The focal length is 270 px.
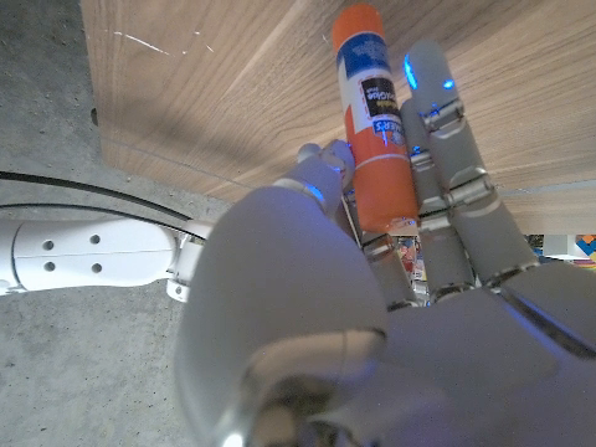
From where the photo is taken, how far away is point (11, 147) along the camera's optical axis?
2.013ft

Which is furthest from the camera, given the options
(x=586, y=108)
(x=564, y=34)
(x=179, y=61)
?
(x=179, y=61)

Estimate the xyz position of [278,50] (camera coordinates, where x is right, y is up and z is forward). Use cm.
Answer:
(-1.3, 11.7, 21.2)

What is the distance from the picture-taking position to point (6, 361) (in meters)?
0.585

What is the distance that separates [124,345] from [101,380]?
0.248 ft

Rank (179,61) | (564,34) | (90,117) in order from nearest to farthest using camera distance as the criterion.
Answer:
1. (564,34)
2. (179,61)
3. (90,117)

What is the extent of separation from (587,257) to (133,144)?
98.0 centimetres

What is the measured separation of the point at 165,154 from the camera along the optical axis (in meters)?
0.516

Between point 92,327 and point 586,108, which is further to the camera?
point 92,327

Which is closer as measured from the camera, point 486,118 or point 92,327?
point 486,118

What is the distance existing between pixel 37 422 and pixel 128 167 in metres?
0.511

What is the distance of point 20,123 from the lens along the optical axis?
0.620 metres

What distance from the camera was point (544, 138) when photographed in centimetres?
23.2

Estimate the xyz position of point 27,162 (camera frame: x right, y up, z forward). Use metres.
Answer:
(-0.538, 0.112, 0.624)

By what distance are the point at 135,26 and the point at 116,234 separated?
0.161 m

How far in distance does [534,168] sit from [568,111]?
0.345 ft

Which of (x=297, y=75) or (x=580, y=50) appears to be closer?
(x=580, y=50)

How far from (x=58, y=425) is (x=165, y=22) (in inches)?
30.38

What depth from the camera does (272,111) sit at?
29.3 centimetres

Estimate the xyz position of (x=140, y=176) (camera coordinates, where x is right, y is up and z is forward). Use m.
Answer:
(-0.376, 0.102, 0.722)

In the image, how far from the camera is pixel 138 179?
0.726 metres

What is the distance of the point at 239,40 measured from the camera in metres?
0.213

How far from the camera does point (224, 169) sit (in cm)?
52.2
